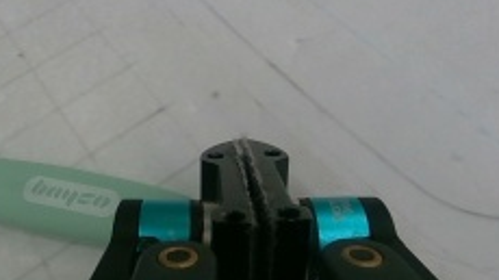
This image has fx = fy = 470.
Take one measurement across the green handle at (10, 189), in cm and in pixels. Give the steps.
Physical span ≈ 1.6 cm
Opposite edges: (4, 221), (16, 162)
Span in the image = √((16 - 4)² + (221 - 162)²) = 60 px
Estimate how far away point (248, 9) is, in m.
0.14
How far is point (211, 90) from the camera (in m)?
0.13
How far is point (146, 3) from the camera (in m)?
0.15
